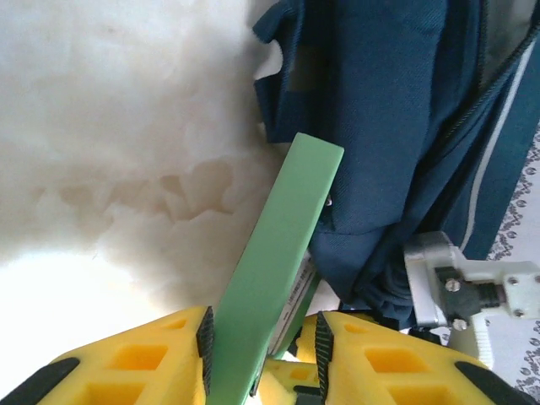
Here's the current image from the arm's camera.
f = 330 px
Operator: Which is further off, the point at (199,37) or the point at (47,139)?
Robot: the point at (199,37)
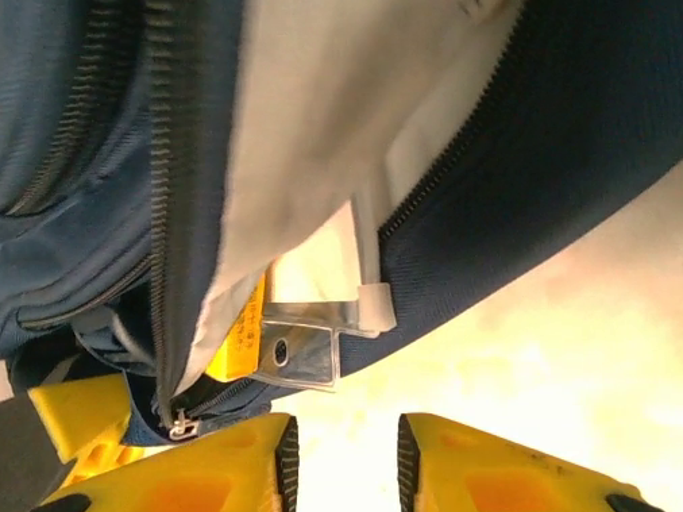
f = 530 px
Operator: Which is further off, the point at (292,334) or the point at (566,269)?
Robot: the point at (292,334)
